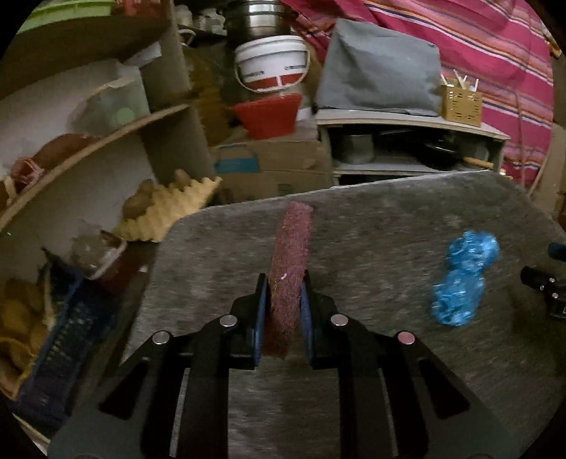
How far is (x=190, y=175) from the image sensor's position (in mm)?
682

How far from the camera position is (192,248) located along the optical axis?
0.991 feet

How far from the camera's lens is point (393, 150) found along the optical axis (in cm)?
81.1

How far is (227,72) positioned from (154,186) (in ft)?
1.891

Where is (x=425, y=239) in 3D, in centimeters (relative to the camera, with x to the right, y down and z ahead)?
(18.2, 1.3, 23.9)

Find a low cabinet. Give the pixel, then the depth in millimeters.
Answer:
[407,147], 738 millimeters

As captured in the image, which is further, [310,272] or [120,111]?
[120,111]

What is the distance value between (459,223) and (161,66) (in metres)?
0.812

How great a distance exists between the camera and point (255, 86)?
2.373ft

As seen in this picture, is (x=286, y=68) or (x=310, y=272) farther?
(x=286, y=68)

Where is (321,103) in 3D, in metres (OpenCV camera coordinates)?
(0.159, -0.512, 0.783)

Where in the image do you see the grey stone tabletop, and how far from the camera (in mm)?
[389, 218], 279 mm

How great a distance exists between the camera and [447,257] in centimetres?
21.0

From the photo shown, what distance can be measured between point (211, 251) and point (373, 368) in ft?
0.884

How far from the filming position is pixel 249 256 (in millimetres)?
271

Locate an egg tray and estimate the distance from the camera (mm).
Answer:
[169, 212], 550 mm

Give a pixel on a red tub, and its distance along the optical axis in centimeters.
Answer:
(268, 112), 60.2 centimeters

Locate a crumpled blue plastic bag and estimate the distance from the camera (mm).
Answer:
[460, 279], 160 mm

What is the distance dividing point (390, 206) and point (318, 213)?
0.355 ft

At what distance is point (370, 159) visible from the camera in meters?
0.776

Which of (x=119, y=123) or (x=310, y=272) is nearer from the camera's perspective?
(x=310, y=272)

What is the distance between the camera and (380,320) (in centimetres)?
17.8
